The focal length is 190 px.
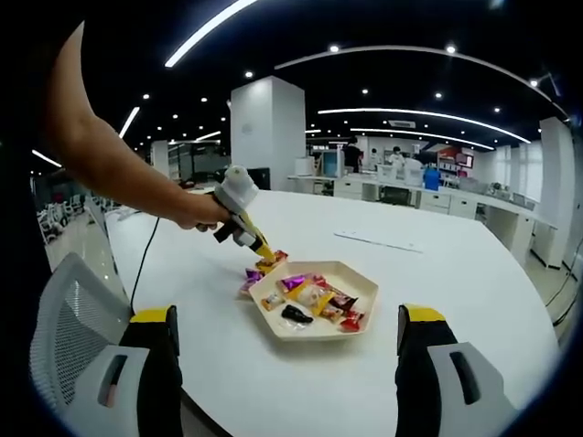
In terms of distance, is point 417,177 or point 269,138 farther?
point 269,138

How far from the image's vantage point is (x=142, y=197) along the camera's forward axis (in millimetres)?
225

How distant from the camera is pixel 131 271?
1.197ft

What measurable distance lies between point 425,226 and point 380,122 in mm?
5748

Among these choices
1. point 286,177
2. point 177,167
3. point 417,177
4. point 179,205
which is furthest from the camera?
point 177,167

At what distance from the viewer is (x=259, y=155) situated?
9.737 ft

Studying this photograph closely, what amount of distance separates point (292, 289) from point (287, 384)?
179mm

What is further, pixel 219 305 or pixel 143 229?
pixel 143 229

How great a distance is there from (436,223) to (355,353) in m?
0.795

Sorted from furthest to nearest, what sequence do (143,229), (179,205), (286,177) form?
(286,177)
(143,229)
(179,205)

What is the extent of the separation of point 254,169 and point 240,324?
9.326 feet

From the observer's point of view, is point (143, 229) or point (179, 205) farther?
point (143, 229)

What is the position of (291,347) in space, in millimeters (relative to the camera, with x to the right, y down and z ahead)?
(1, 178, 223)

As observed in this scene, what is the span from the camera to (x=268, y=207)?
1004 mm

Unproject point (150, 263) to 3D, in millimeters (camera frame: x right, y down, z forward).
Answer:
(-388, 123, 419)

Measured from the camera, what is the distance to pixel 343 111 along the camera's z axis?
4.861m

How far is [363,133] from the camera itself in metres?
5.431

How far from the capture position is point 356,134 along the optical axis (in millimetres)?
5378

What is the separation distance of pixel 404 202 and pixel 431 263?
300.4 cm

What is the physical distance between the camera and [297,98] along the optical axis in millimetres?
3075

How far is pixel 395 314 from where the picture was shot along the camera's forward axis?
0.265 m

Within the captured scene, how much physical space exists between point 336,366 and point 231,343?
0.149 metres

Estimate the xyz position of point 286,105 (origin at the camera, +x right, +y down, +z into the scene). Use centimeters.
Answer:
(-8.6, -191.1, 286.8)
